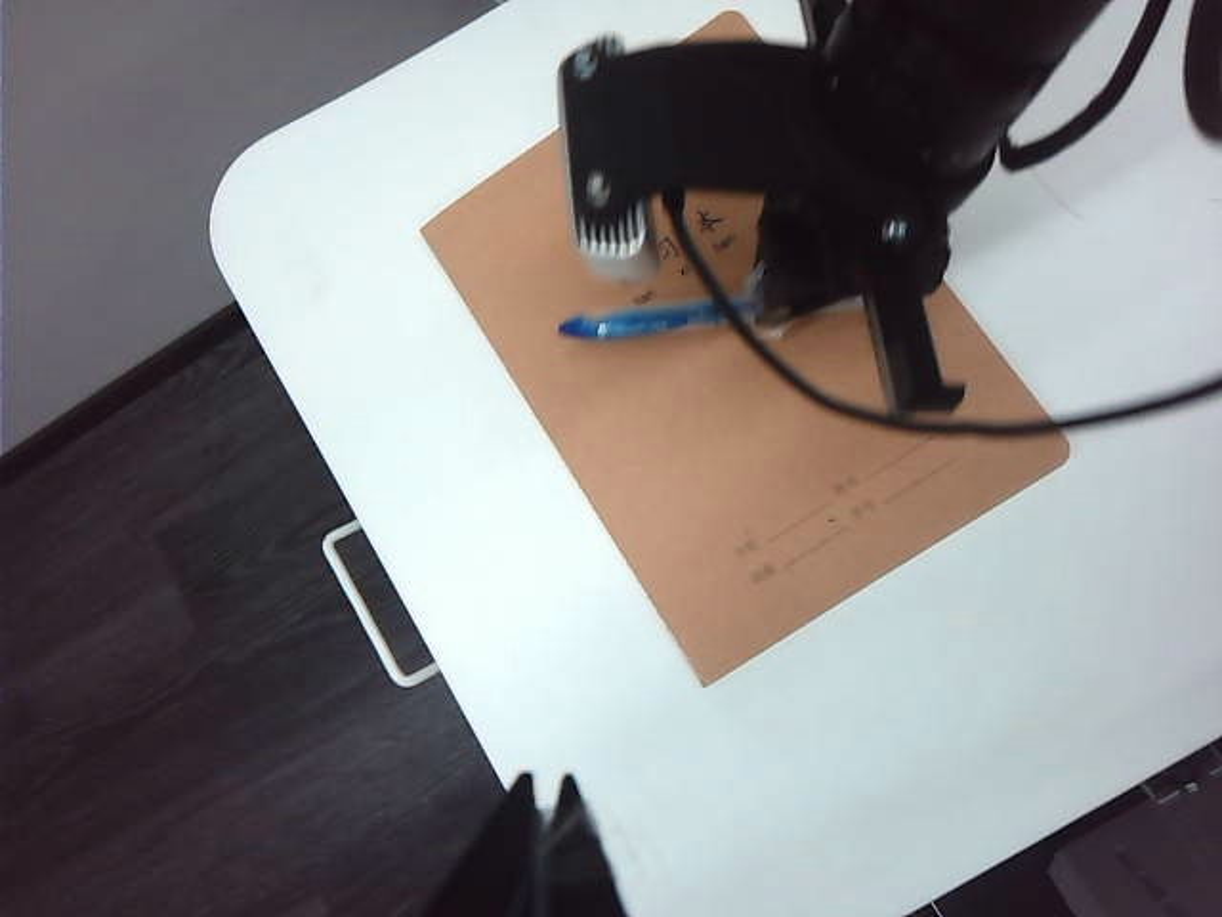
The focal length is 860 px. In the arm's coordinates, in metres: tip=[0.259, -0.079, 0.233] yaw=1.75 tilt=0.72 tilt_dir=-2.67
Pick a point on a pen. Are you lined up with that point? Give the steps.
Pen: at (625, 323)
Where the gripper would land if lowered vertically: (766, 668)
Offset right in the picture ≈ -0.058 m
Offset up in the picture ≈ 0.147 m
Picture right, in the arm's axes = (cos(yaw), sin(yaw)) = (cos(1.75), sin(1.75)) = (-0.178, 0.984)
Picture up, in the arm's axes = (-sin(yaw), cos(yaw)) = (-0.984, -0.178)
Move = offset right × picture right + offset up × picture up = -0.058 × (-0.178, 0.984) + 0.147 × (-0.984, -0.178) = (-0.134, -0.083) m
New position = tip + move = (0.259, -0.079) + (-0.134, -0.083) = (0.125, -0.162) m
Distance to move = √((-0.134)² + (-0.083)²) = 0.158 m
Lined up (within 0.02 m)? 0.158 ≥ 0.02, so no
